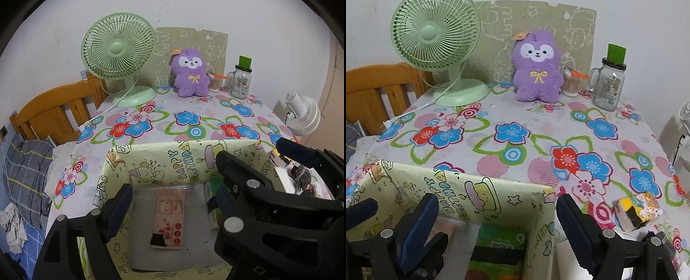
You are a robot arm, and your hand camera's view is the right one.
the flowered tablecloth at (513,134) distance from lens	367 millimetres.
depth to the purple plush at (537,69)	448 millimetres.
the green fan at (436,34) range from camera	305 millimetres.
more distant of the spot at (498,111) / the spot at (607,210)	The spot at (498,111).
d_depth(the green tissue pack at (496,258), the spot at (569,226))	72 millimetres.
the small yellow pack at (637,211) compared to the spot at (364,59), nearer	The small yellow pack at (637,211).
